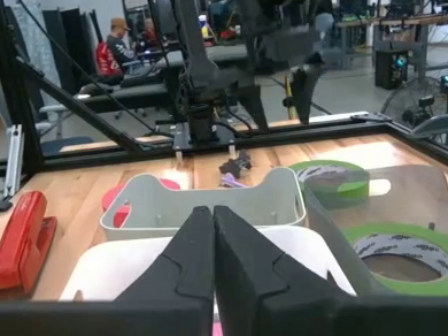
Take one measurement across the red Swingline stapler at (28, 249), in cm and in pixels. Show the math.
Actual size ≈ 5.4 cm
Endpoints: (1, 239), (45, 256)
Size in pixels = √((45 - 1)² + (256 - 239)²) = 47 px
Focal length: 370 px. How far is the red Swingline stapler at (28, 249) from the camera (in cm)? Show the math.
Depth = focal length · actual size / size in pixels = 370 · 5.4 / 47 = 42.5 cm
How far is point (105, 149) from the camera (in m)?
0.819
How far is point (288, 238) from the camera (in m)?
0.306
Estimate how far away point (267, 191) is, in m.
0.446
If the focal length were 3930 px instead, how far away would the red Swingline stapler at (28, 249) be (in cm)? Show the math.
Depth = focal length · actual size / size in pixels = 3930 · 5.4 / 47 = 451.5 cm
